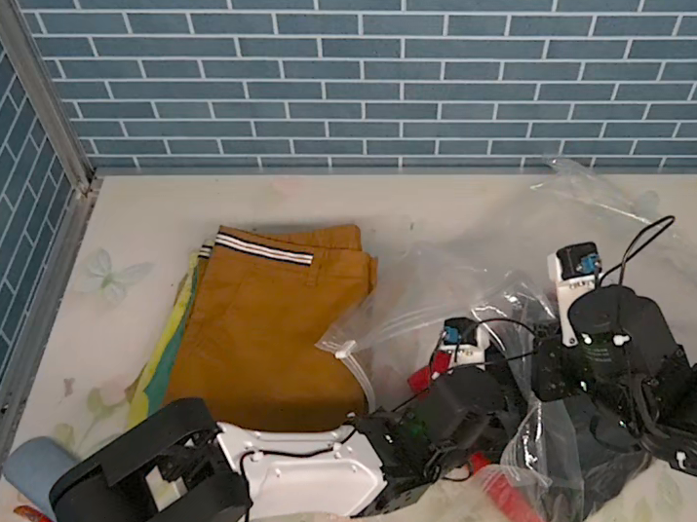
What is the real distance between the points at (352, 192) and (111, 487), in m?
0.78
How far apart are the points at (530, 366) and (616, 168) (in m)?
0.69
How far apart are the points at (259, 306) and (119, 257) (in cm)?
32.6
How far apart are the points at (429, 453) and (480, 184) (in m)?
0.64
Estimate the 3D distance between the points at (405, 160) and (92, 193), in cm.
54.0
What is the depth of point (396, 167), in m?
1.28
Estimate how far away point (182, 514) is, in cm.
45.7
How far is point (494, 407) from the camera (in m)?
0.67
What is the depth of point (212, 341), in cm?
89.7
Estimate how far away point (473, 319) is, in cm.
78.8
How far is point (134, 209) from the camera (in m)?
1.19
